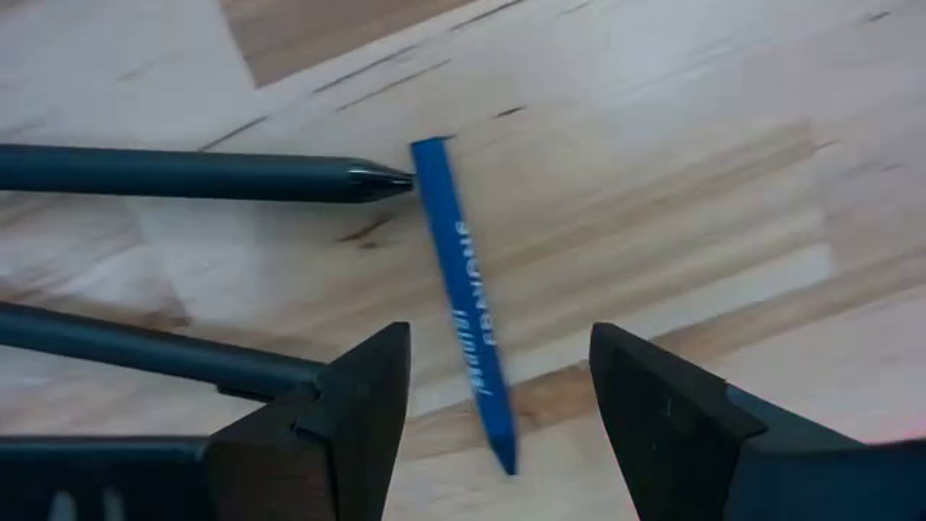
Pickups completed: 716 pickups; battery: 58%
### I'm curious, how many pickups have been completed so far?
716 pickups

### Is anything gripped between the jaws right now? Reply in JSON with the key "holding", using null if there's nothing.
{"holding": null}

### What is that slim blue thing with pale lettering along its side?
A blue crayon

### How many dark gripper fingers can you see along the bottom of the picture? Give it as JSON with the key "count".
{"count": 2}

### Determine the lateral and vertical displacement of the end effector required to align it with the blue crayon @ (466, 306) in the gripper's own frame.
left 0.01 m / up 0.01 m

### How much distance separates the camera from the blue crayon @ (466, 306)?
about 0.11 m

